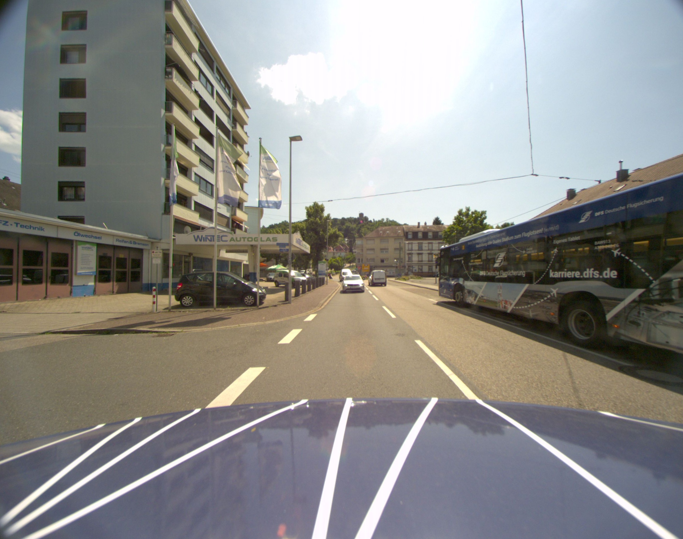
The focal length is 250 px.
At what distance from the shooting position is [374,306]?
1227 centimetres

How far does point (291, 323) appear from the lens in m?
8.82

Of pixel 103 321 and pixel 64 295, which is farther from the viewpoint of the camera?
pixel 64 295

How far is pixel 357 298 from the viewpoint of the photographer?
1609 cm

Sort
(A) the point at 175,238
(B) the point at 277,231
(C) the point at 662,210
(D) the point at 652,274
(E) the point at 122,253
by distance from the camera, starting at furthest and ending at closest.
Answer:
1. (B) the point at 277,231
2. (A) the point at 175,238
3. (E) the point at 122,253
4. (D) the point at 652,274
5. (C) the point at 662,210

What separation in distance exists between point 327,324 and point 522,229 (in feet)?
20.8

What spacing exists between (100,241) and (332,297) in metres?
14.4

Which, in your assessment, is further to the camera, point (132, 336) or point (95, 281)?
point (95, 281)

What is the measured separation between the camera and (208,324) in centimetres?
872

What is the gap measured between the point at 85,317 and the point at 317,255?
36.3 metres

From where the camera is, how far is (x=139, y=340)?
7.15 metres

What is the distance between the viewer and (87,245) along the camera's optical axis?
49.3ft

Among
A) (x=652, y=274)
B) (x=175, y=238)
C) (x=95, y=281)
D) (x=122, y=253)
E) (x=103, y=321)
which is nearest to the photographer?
(x=652, y=274)

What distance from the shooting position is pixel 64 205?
20.0 metres

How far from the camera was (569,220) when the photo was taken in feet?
16.9

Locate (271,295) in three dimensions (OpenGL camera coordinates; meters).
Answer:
(-4.67, -1.77, -17.26)

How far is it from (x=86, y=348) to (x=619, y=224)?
37.2 feet

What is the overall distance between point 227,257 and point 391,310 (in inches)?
926

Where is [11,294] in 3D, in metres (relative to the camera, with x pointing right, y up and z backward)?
(-14.83, -1.14, -11.90)

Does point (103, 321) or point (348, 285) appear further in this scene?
point (348, 285)

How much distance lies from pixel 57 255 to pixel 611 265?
2377 centimetres

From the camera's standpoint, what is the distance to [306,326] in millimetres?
8224

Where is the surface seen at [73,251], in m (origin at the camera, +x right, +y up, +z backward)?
(-14.72, 1.01, -14.45)
